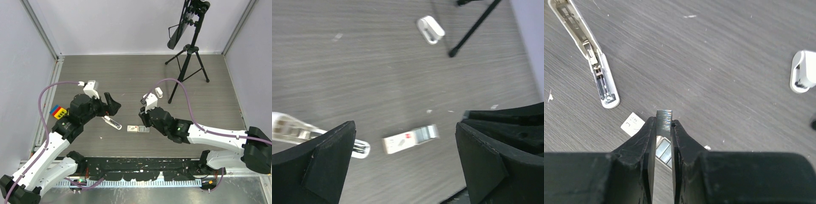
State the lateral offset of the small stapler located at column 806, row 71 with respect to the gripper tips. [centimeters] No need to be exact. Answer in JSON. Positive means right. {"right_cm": 21}
